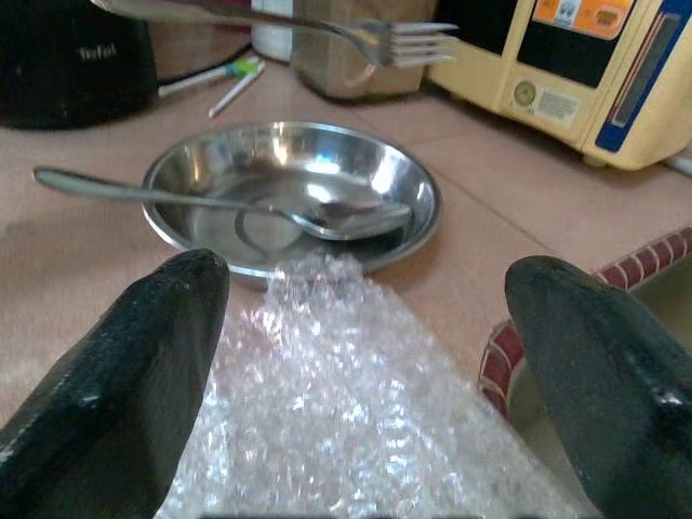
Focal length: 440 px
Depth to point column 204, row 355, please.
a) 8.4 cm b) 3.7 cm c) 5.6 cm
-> a)
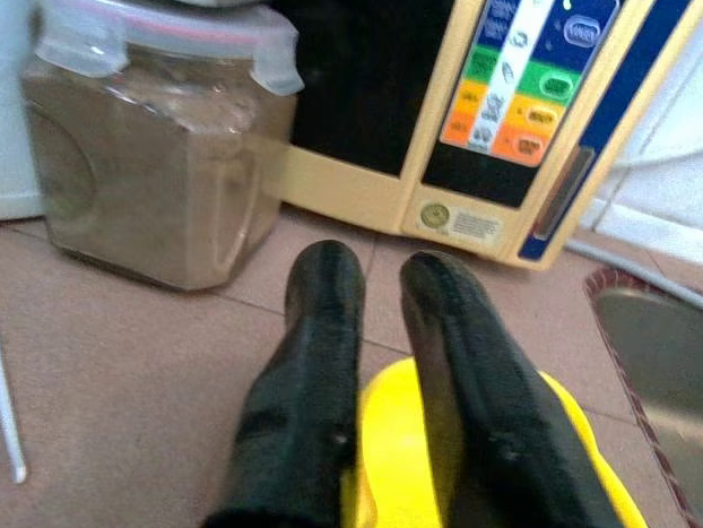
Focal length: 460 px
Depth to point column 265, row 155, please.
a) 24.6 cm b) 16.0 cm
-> a)
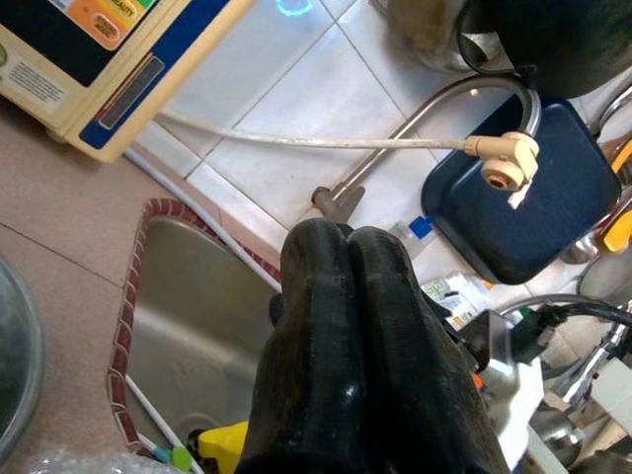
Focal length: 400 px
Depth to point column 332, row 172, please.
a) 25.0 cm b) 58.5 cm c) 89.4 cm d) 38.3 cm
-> b)
